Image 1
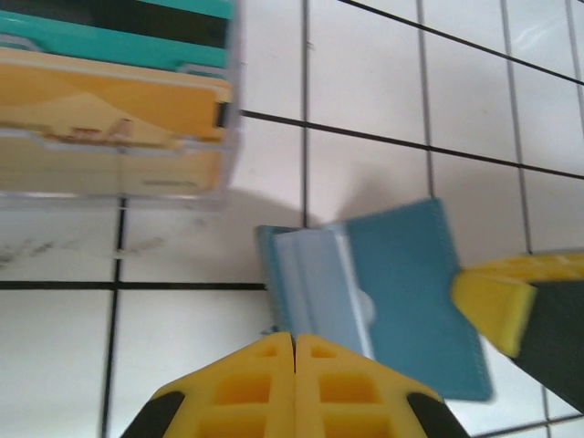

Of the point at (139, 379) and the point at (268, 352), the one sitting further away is the point at (139, 379).
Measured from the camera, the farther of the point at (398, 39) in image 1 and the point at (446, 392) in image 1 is the point at (398, 39) in image 1.
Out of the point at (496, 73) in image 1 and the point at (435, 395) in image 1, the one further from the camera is the point at (496, 73) in image 1.
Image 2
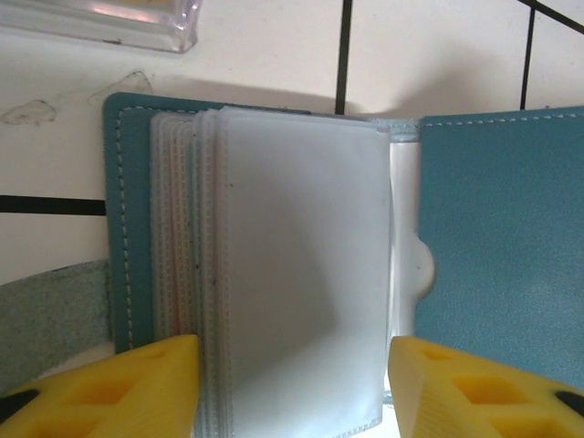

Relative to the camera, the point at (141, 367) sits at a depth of 7 centimetres.
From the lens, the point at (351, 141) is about 10 centimetres away.
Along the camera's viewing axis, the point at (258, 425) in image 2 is 9 centimetres out.
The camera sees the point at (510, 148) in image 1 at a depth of 30 centimetres.
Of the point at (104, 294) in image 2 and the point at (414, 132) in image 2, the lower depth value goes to the point at (104, 294) in image 2.
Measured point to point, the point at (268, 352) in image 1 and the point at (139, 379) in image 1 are 12 centimetres apart.
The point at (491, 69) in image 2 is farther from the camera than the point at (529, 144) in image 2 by 5 centimetres.
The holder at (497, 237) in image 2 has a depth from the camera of 11 centimetres.
